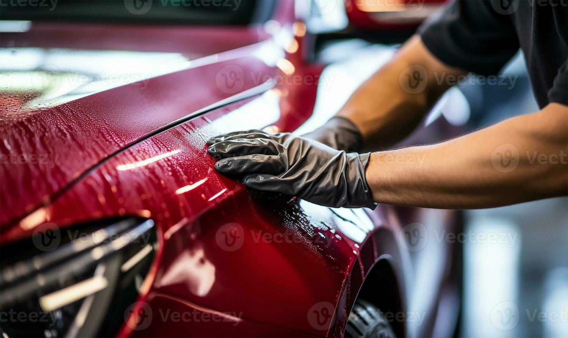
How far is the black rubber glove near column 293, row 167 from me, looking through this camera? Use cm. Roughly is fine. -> 89 centimetres
